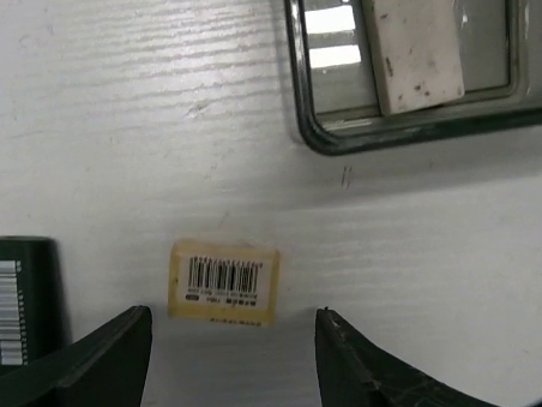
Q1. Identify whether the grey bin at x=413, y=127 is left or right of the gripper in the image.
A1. right

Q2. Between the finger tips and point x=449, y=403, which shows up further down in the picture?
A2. point x=449, y=403

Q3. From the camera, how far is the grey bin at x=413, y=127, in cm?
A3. 13.9

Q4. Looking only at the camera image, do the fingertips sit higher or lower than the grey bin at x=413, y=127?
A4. lower

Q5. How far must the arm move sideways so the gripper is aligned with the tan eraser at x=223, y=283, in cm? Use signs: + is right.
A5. -0.2

